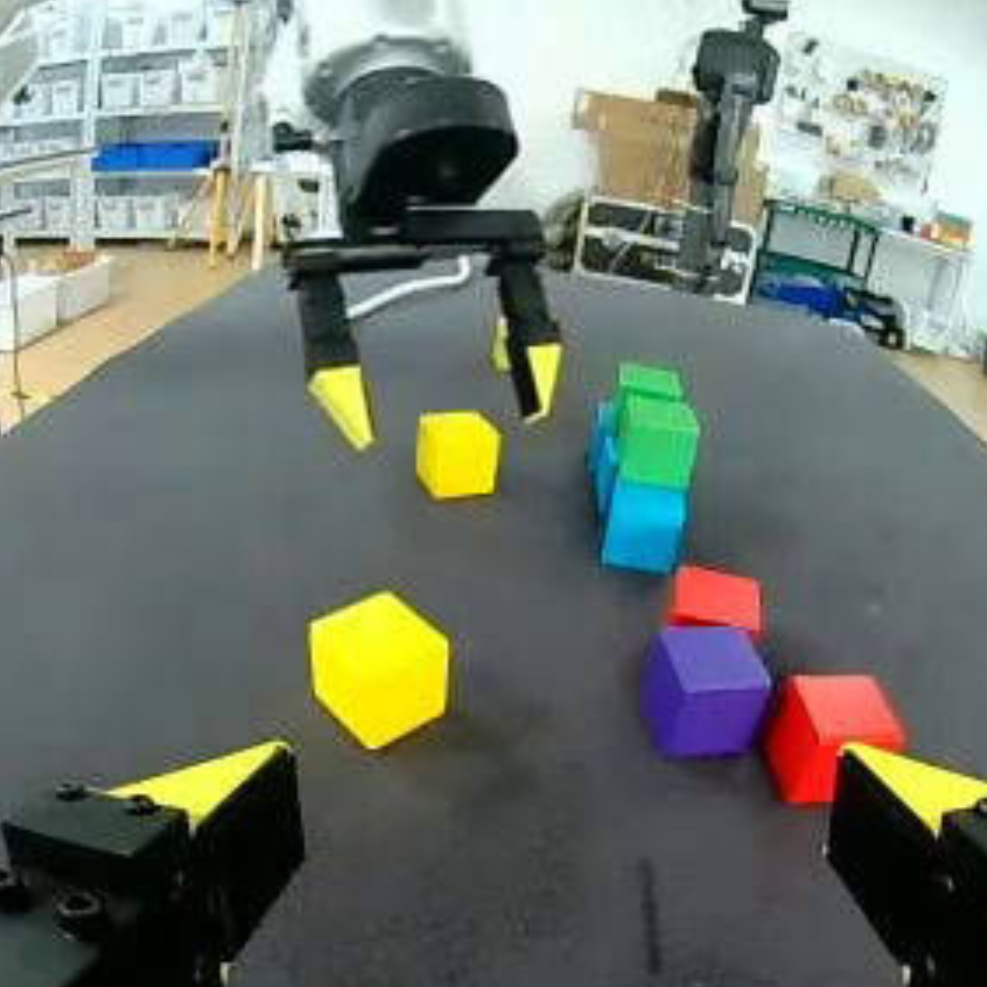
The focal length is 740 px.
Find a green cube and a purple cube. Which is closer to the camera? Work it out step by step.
Green cube: pixel (659, 435), depth ~ 30.7 cm
Purple cube: pixel (705, 687), depth ~ 21.0 cm
Depths: 21.0 < 30.7
Closer to the camera: purple cube
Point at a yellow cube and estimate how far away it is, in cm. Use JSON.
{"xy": [379, 659], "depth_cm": 19.7}
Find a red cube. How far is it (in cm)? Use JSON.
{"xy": [824, 715], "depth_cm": 20.6}
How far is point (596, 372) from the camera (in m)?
0.538
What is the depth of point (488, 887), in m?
0.171
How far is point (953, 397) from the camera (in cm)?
377.3
